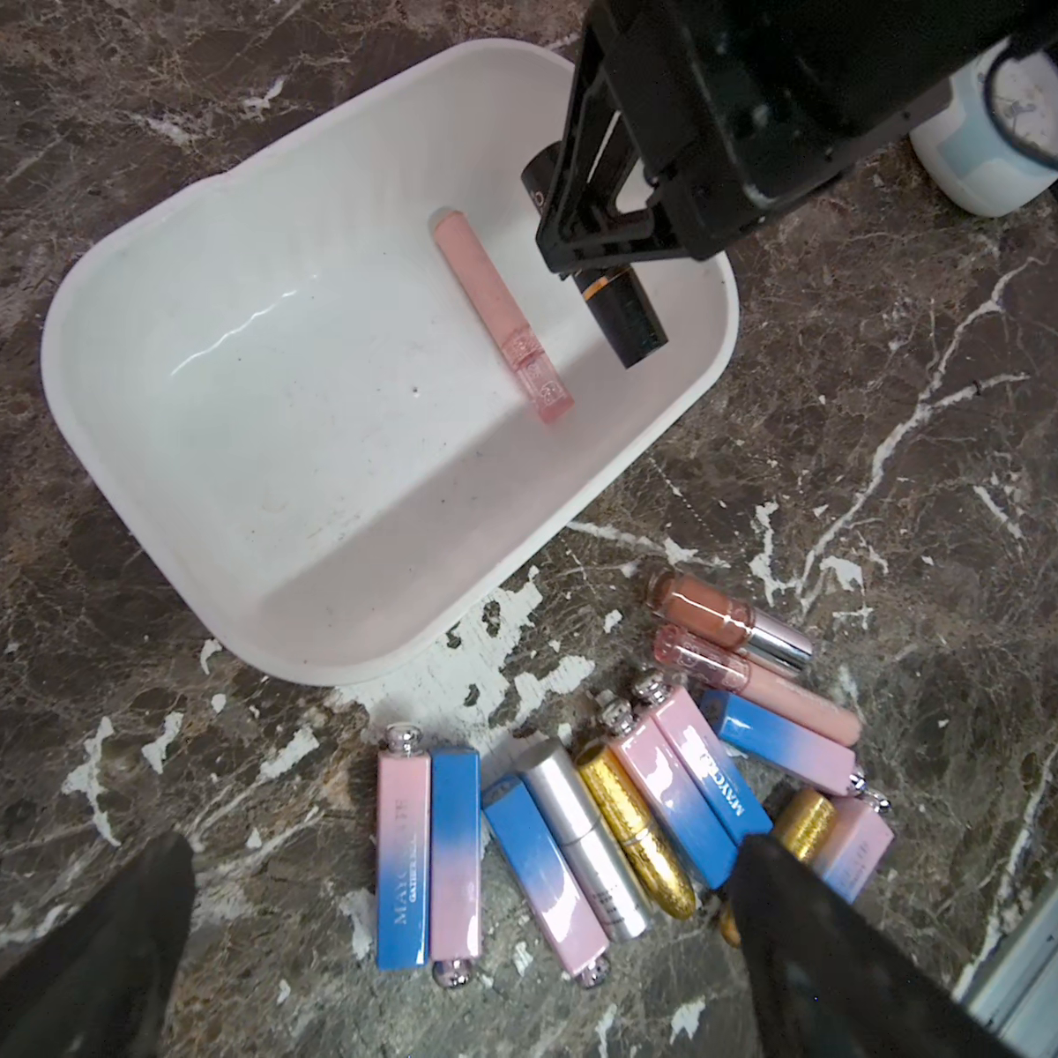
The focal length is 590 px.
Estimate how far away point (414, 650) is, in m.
0.191
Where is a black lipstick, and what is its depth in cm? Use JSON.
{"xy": [627, 316], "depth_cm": 22.3}
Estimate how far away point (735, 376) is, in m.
0.321
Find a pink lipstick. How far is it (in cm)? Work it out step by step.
Location: (503, 316)
Endpoints: (440, 212), (561, 417)
Span in pixels = √((561 - 440)² + (417 - 212)²) = 238 px
Actual span ≈ 10.9 cm
Depth = focal length × actual span / span in pixels = 590 × 10.9 / 238 = 27.0 cm
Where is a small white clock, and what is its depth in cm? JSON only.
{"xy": [993, 138], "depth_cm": 35.0}
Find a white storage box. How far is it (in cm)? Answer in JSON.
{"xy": [279, 412], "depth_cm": 25.9}
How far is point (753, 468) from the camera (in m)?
0.313
